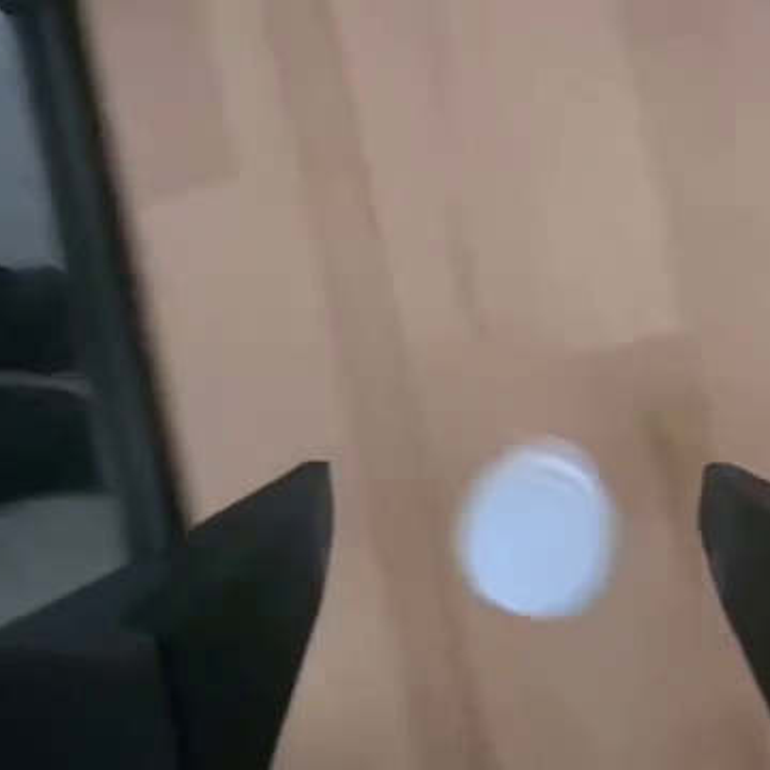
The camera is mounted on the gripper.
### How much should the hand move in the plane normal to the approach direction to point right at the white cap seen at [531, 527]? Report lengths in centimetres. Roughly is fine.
Go 1cm right and 5cm down.

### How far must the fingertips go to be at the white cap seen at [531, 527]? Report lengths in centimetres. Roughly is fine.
The white cap seen at [531, 527] is 8cm away.

